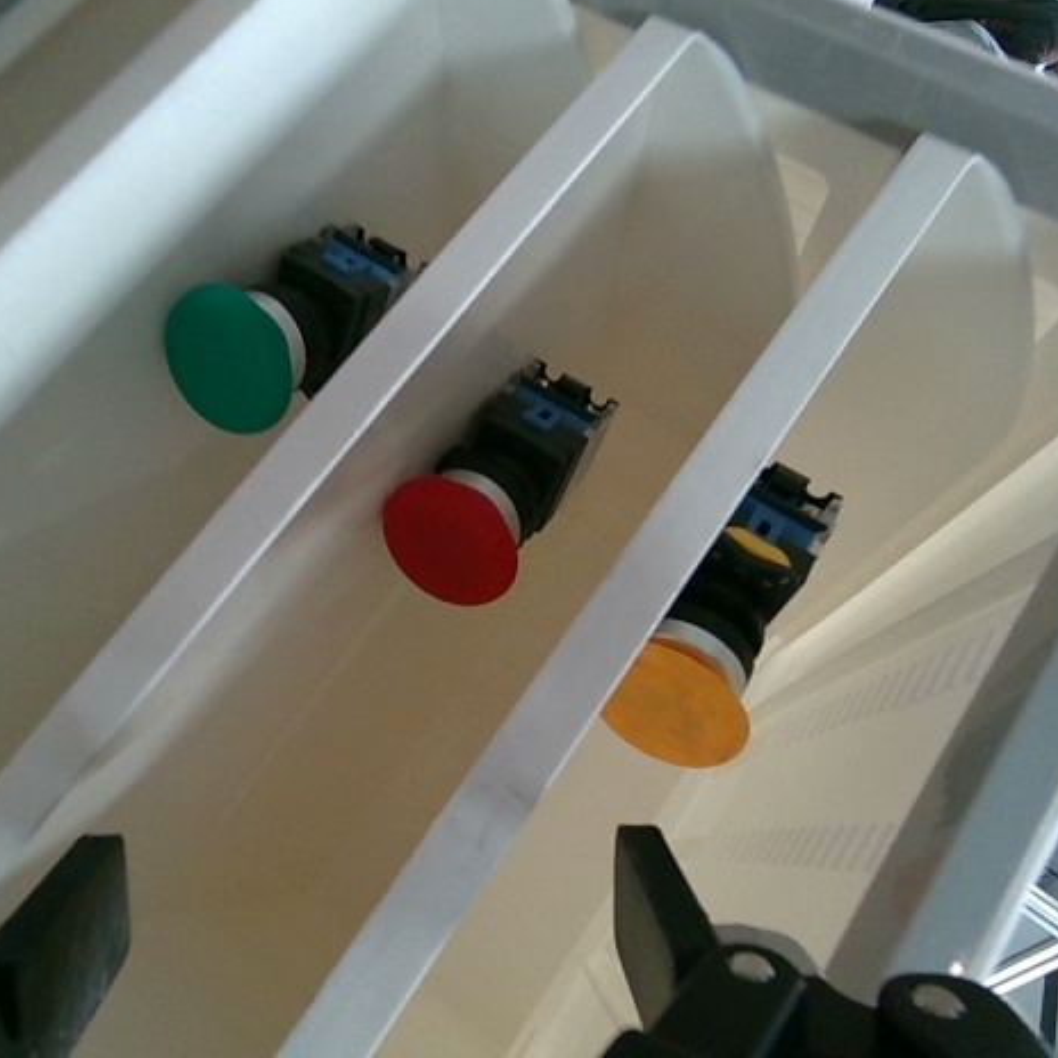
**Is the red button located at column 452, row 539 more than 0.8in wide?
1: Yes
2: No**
1

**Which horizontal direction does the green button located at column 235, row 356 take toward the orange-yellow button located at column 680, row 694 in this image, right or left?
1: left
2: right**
2

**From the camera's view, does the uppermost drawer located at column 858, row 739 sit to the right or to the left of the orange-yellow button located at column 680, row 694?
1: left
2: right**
2

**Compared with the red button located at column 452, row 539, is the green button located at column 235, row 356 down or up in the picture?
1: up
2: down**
1

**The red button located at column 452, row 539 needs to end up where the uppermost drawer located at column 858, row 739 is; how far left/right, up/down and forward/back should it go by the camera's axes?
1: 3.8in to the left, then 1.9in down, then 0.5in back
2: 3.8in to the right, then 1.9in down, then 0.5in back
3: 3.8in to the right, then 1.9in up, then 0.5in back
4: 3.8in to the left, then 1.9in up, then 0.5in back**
2

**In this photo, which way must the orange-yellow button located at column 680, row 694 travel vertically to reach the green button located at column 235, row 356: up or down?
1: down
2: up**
2

